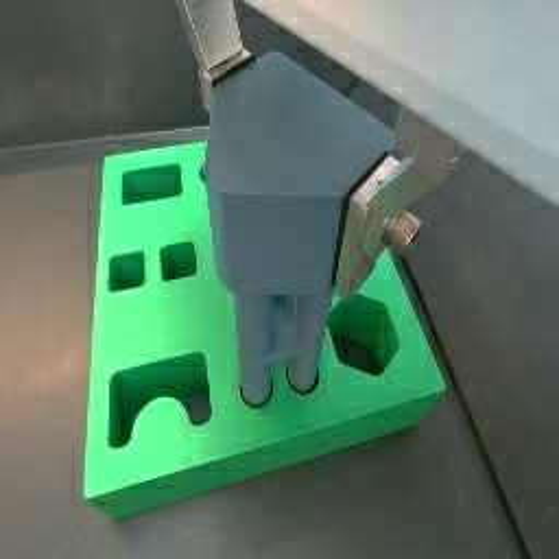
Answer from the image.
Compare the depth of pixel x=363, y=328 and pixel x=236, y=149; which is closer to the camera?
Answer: pixel x=236, y=149
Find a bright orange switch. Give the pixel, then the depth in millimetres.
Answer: No bright orange switch visible
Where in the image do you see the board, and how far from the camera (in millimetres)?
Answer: x=132, y=448, 200 mm
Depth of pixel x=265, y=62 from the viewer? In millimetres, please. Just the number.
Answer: 144
